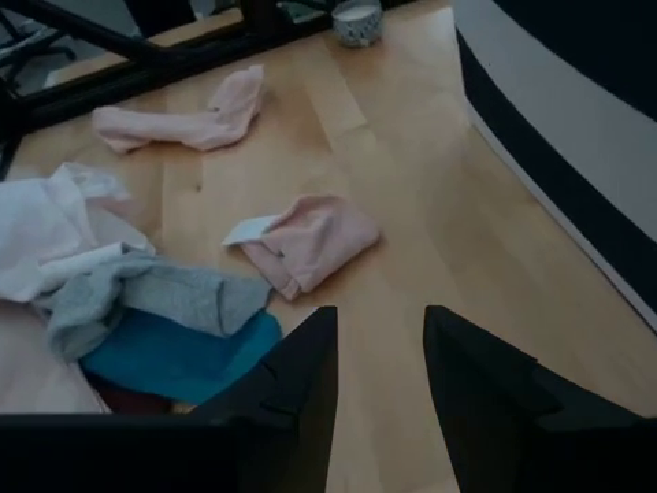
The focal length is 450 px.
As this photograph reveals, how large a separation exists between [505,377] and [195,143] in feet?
1.518

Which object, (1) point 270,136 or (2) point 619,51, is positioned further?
(1) point 270,136

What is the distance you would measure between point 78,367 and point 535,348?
0.953 ft

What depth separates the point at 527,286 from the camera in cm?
29.3

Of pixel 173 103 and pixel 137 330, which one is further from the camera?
pixel 173 103

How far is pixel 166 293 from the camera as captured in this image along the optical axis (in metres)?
0.270

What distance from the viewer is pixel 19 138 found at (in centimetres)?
60.6

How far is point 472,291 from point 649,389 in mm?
111

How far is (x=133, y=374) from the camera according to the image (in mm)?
290

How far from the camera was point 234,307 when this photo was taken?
293 mm

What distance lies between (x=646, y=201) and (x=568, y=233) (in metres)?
0.126

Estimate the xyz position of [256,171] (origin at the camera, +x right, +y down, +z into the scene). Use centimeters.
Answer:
(-7.0, -7.3, 43.7)

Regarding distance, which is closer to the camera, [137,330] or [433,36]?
[137,330]

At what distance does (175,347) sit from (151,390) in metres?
0.031

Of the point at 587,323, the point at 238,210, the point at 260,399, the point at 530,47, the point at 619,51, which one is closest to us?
the point at 260,399

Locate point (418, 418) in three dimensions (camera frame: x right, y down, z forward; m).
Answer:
(0.052, 0.100, 0.256)

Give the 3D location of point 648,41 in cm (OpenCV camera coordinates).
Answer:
(10.3, -6.6, 14.0)

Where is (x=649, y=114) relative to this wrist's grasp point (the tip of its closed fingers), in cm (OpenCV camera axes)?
(10.2, -6.6, 4.6)

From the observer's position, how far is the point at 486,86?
31.5cm

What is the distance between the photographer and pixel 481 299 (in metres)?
0.296

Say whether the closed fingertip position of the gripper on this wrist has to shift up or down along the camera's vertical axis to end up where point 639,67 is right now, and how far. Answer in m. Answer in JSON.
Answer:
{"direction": "up", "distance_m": 0.080}

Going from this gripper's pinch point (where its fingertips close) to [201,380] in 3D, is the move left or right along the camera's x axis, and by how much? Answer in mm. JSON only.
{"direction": "left", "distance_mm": 94}

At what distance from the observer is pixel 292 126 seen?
47.3 cm

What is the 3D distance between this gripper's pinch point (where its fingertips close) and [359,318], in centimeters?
20.1

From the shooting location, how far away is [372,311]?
1.012 ft

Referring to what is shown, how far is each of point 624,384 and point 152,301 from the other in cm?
27.7

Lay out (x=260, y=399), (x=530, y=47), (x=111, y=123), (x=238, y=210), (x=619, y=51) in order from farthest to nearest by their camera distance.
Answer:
(x=111, y=123)
(x=238, y=210)
(x=530, y=47)
(x=619, y=51)
(x=260, y=399)
